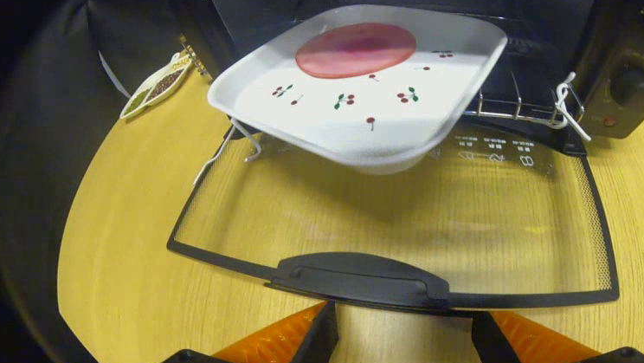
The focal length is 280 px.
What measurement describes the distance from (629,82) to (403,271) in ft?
0.642

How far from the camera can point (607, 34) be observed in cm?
6.6

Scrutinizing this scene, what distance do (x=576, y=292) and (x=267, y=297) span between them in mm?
181

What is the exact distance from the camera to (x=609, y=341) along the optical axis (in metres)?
0.061

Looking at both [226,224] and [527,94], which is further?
[226,224]

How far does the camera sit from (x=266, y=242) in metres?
0.171

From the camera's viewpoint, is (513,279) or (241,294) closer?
(513,279)

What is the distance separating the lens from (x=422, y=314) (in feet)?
0.411

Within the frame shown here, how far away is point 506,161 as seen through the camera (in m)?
0.158

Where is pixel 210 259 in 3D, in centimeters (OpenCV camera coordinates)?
(-8.1, 5.8, 17.5)

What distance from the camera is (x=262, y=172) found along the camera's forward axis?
0.213m

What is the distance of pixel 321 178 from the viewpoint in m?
0.192

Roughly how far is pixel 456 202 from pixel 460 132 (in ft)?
0.233

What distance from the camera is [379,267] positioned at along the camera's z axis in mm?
138

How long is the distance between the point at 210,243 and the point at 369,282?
0.115m

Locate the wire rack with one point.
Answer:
(518, 104)

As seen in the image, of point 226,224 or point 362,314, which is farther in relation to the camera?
point 226,224

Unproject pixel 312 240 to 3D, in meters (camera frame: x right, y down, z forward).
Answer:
(-0.007, 0.039, 0.162)
